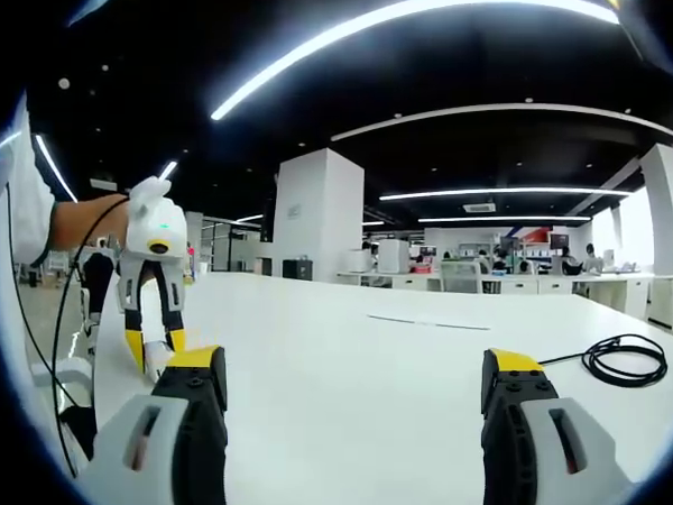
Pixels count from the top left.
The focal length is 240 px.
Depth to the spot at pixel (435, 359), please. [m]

0.294 metres.

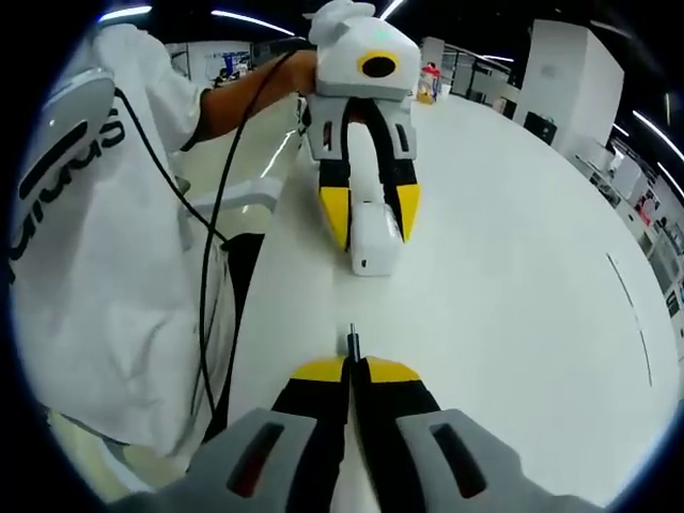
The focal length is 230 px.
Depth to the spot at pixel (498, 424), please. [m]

0.100 metres.

